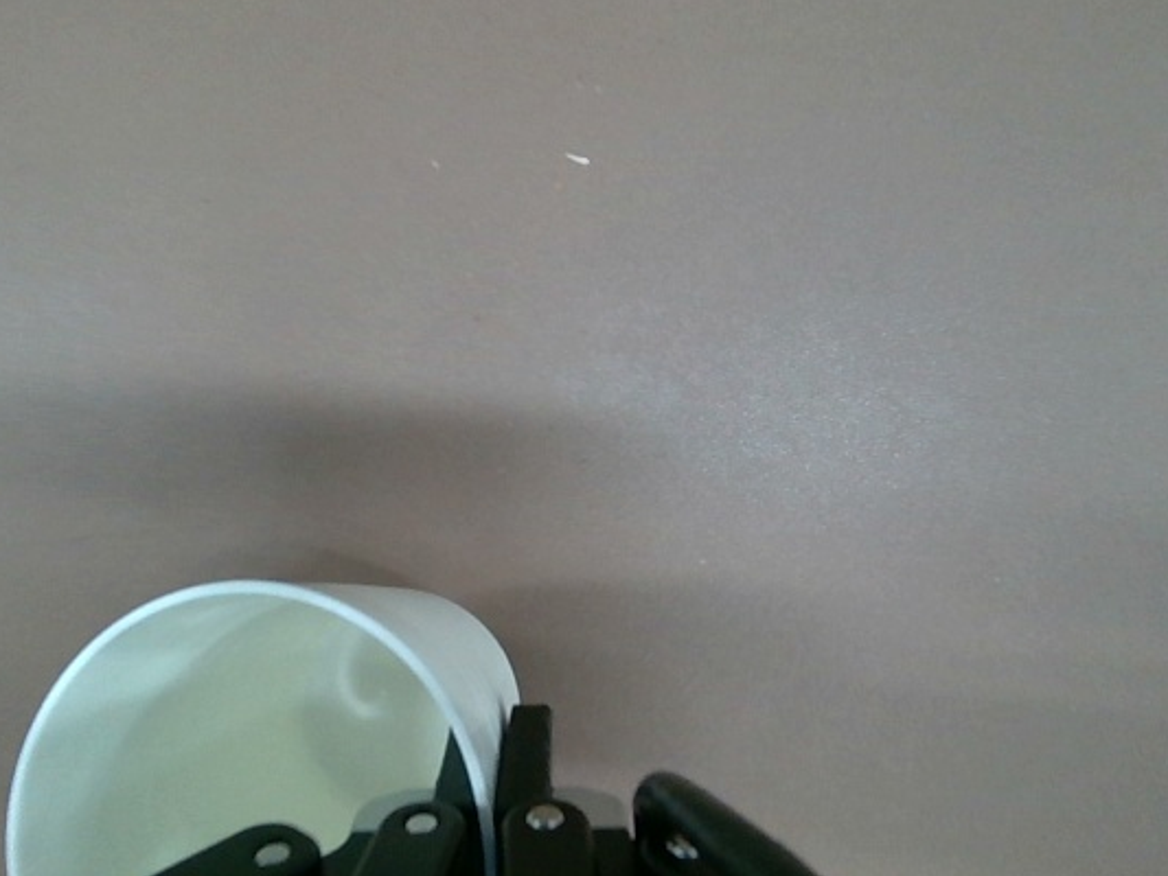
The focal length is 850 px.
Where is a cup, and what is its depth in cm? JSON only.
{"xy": [235, 706], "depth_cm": 18.0}
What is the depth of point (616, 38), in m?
0.230
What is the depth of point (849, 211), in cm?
23.0
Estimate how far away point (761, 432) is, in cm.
23.1
